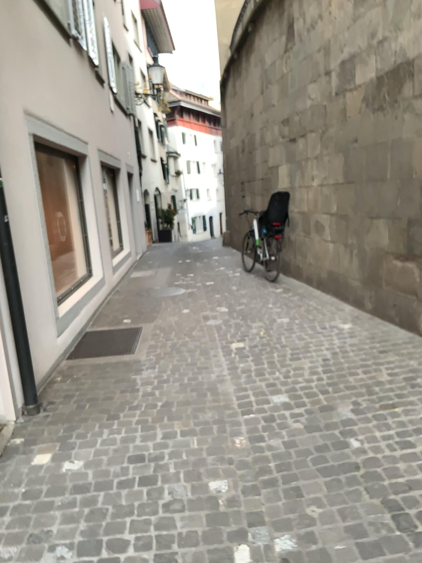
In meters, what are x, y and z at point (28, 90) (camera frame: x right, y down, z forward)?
(-1.65, -1.70, 4.26)

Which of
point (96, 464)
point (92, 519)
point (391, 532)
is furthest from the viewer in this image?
point (96, 464)

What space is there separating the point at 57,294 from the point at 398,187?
3.36 m

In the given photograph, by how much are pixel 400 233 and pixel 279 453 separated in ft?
8.62

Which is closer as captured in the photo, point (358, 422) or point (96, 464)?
point (96, 464)

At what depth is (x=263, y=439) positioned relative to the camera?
2781 mm

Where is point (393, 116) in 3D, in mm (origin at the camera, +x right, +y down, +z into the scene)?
(1635, -1470, 4266)

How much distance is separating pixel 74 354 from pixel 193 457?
7.53 feet

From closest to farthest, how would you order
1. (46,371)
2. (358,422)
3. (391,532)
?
1. (391,532)
2. (358,422)
3. (46,371)

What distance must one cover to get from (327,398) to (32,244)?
2569 mm

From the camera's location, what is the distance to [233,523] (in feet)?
7.01

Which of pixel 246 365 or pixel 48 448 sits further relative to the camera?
pixel 246 365

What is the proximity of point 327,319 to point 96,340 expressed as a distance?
94.4 inches

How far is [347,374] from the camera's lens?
138 inches

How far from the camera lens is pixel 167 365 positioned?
13.5 feet

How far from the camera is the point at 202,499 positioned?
231 centimetres

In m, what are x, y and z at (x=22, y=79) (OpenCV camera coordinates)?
(-1.62, -1.71, 4.05)

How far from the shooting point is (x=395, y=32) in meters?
4.17

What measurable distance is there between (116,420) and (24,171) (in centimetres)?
209

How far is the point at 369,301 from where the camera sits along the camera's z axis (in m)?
4.90

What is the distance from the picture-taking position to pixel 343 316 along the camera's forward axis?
4875 millimetres

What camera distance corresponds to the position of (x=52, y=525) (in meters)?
2.18
